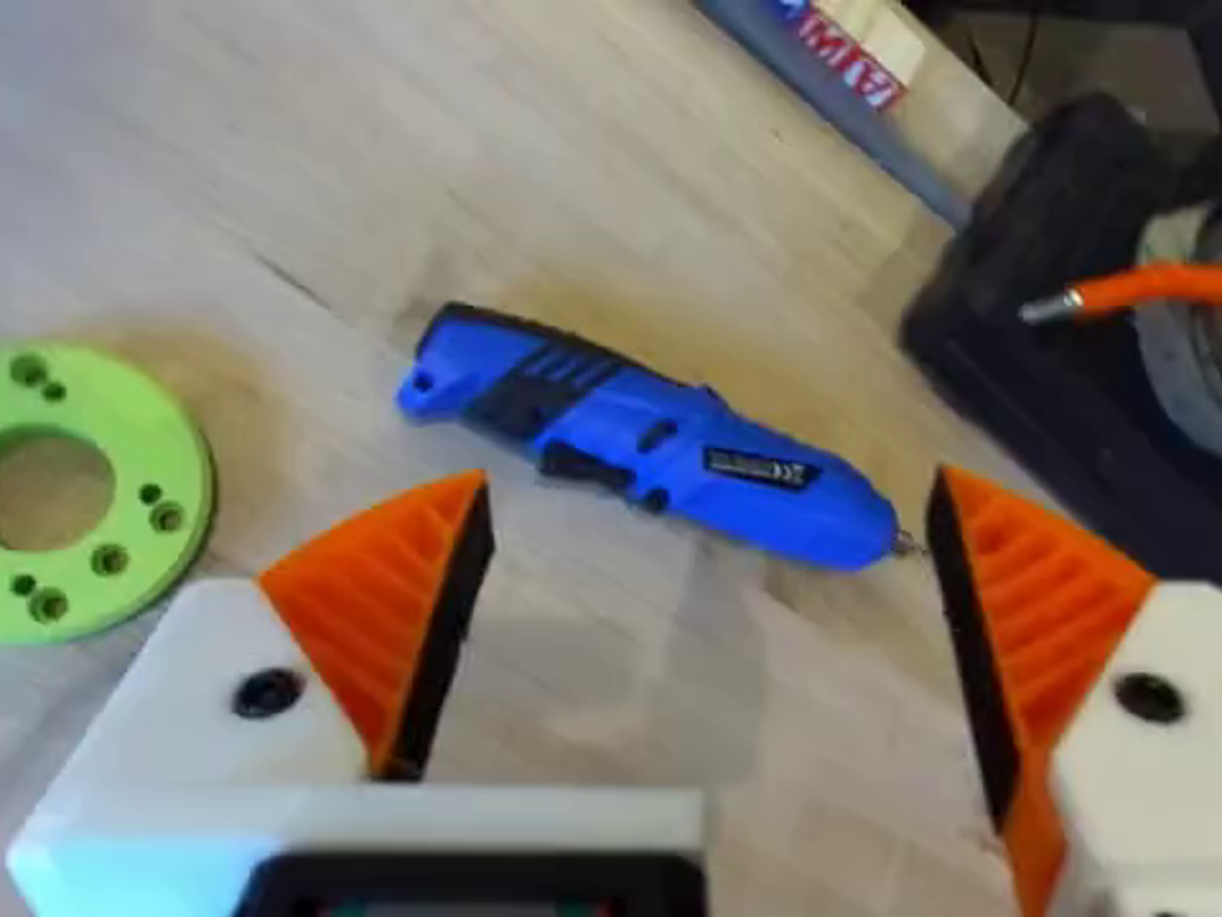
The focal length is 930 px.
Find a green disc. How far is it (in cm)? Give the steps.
Location: (1, 396)
Edge pixels: (38, 345), (38, 640)
Apparent size = 640 − 345 = 295 px
Actual size ≈ 8.7 cm
Depth = focal length × actual size ÷ apparent size = 930 × 8.7 ÷ 295 = 27.4 cm
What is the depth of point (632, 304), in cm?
38.9
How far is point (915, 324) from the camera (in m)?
0.436
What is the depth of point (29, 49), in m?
0.306
